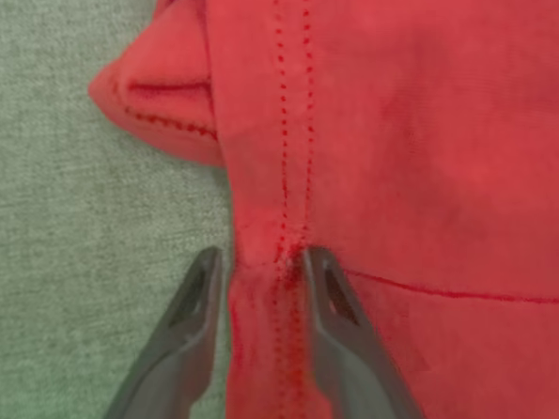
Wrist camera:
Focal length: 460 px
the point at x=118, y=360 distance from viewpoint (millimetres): 93
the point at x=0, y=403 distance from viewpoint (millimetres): 86
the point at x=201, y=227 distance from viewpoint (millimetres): 106
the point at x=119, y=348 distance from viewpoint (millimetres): 94
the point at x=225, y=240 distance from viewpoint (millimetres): 106
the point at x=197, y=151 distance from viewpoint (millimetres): 106
